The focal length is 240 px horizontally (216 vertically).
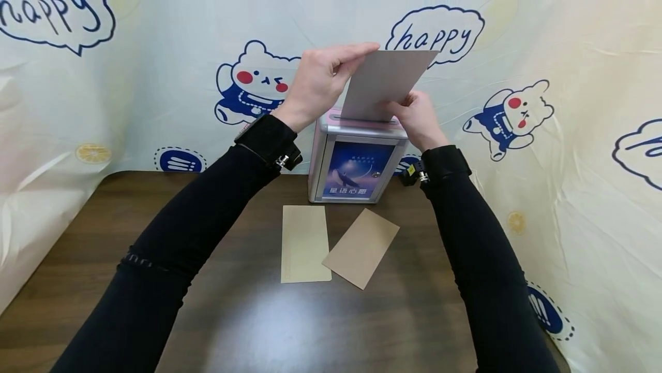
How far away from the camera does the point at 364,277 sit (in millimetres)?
544

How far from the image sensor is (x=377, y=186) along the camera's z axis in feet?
2.095

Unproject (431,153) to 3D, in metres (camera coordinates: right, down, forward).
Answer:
(0.155, -0.056, 0.384)

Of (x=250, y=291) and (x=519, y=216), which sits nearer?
(x=250, y=291)

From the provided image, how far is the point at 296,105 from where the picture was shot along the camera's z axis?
29.3 centimetres

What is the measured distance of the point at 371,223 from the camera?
2.056 feet

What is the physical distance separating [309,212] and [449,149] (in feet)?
1.268

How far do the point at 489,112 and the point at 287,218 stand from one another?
24.41 inches

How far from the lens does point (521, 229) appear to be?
56.1 centimetres

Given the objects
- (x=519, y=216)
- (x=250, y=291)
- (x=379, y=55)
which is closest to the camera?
(x=379, y=55)

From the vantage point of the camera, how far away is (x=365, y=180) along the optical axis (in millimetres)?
615

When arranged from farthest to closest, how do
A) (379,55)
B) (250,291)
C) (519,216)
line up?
(519,216) > (250,291) > (379,55)

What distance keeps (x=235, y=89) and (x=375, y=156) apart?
0.336 m

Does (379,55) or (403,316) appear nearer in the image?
(379,55)

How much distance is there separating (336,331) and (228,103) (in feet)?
1.851

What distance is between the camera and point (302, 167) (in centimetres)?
73.3

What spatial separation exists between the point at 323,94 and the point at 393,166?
13.02 inches

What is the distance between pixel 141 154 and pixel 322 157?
48.3cm

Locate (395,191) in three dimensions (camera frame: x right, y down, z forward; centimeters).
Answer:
(18.3, 2.0, 71.0)

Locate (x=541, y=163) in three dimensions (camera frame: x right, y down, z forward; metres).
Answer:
(0.430, -0.051, 0.500)

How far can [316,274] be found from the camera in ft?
1.725

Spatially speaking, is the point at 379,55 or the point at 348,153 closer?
the point at 379,55

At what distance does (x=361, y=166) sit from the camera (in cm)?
57.0
